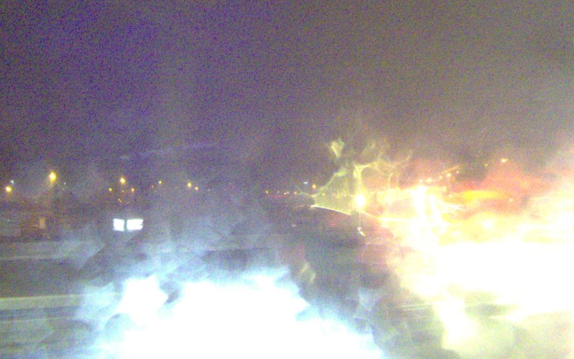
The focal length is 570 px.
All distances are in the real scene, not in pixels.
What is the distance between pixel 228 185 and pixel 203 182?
82 centimetres

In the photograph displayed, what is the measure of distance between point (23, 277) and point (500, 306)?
714 centimetres

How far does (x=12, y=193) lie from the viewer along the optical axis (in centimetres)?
944

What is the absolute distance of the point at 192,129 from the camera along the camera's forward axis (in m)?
6.82

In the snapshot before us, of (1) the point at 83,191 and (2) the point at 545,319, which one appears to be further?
(1) the point at 83,191

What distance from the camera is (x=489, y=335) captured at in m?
3.98

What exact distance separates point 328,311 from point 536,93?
13.3 m

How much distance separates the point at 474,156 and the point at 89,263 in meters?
17.5

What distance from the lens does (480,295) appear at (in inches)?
162

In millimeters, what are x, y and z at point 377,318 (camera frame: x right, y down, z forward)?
(550, 834, 3610)

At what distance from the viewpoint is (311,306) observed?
396cm

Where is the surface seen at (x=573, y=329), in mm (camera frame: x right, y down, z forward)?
(2151, 1113, 4693)

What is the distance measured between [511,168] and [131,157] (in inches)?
591

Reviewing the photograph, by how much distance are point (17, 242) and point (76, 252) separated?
125 centimetres

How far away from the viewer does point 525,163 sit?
79.0 feet

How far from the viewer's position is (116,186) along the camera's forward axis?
1646 cm

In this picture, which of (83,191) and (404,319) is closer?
(404,319)

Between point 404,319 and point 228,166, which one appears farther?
point 228,166

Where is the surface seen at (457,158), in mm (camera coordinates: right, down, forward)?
(6568, -726, 23937)

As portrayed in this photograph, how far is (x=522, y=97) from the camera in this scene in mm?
16893

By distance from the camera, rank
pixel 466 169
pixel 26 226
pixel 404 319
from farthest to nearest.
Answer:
pixel 466 169 → pixel 26 226 → pixel 404 319

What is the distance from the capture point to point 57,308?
497 cm

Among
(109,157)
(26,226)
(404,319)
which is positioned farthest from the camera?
(109,157)
